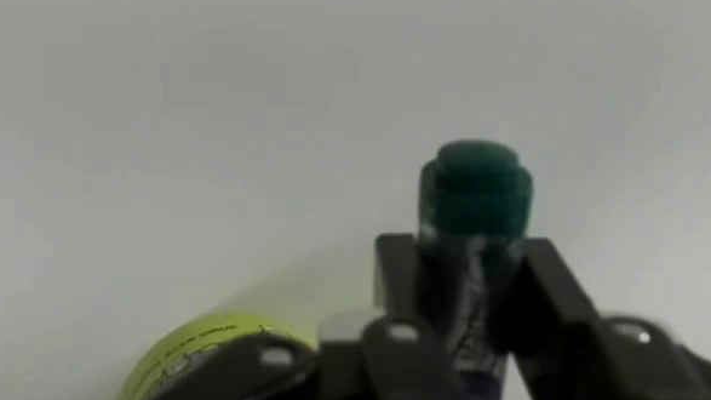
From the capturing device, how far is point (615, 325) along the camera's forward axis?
0.13 metres

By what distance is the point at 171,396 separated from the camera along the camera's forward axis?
0.363 feet

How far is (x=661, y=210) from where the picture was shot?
1.260 ft

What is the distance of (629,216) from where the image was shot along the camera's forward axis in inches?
14.92

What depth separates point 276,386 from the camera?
11.4cm

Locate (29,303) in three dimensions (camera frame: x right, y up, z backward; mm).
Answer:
(-113, -36, -302)

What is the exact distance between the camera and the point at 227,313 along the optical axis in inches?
12.74

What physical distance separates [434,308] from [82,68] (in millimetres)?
182

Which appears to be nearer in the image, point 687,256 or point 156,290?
point 156,290

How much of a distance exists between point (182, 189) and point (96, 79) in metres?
0.05

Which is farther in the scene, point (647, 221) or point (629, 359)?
point (647, 221)

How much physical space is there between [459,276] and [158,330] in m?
0.19

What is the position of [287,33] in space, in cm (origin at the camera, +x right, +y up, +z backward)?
(-2.4, 5.9, -31.5)

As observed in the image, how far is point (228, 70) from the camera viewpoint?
0.31 metres

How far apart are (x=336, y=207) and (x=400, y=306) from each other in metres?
0.19

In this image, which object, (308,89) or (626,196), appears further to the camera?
(626,196)

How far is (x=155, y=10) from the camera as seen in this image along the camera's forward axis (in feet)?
0.98
